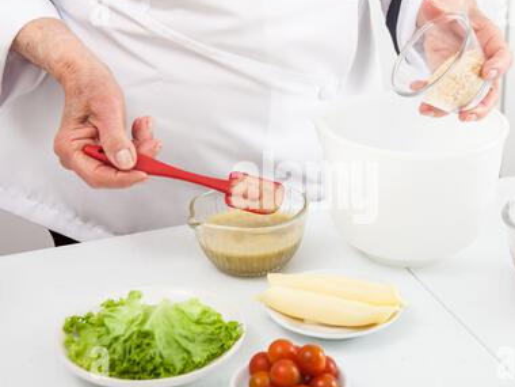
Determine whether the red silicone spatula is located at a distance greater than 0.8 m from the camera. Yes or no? Yes
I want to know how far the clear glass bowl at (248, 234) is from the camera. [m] 1.34
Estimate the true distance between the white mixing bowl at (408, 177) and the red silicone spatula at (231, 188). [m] 0.20
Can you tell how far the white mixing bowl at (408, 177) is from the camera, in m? 1.29
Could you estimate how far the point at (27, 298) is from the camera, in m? 1.33
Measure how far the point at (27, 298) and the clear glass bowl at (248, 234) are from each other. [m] 0.24
